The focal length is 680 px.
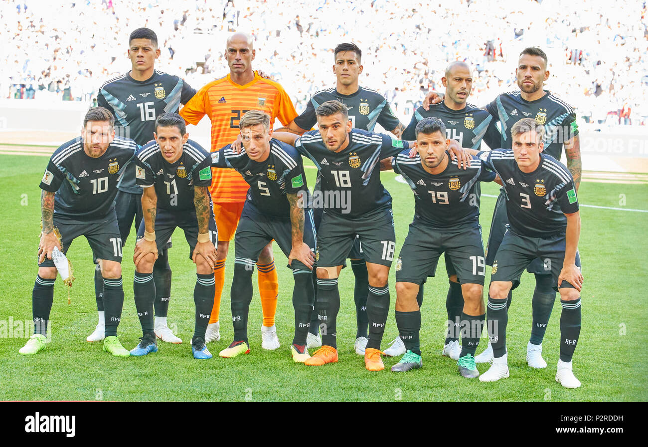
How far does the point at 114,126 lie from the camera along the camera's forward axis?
5.84 meters

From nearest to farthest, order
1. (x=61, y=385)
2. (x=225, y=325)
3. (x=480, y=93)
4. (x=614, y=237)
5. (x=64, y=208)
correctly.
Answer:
(x=61, y=385) → (x=64, y=208) → (x=225, y=325) → (x=614, y=237) → (x=480, y=93)

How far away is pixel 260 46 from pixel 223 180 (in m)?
21.6

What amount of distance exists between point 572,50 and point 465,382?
72.2ft

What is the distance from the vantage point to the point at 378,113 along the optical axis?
18.6 ft

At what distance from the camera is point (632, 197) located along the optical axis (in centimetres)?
1391

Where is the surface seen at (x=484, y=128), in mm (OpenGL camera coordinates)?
(1309, 772, -5535)

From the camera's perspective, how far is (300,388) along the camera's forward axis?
4527mm

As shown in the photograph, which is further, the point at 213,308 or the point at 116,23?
the point at 116,23

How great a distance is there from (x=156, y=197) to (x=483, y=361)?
2849 mm

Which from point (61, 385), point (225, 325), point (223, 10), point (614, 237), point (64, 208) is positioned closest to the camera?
point (61, 385)

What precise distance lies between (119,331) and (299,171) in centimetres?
220

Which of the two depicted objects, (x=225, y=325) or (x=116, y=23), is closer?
(x=225, y=325)

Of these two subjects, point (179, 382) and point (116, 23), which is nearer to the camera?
point (179, 382)

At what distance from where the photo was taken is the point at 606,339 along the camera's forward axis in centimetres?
582

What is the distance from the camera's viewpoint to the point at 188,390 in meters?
4.44

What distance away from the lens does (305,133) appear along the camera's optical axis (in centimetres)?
528

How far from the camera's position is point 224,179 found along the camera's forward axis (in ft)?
19.0

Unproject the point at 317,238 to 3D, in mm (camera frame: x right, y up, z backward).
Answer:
(-53, -115, -5301)

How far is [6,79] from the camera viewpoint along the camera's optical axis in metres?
23.6

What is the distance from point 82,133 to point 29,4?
26.0 metres

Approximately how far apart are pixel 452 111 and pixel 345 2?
23568mm
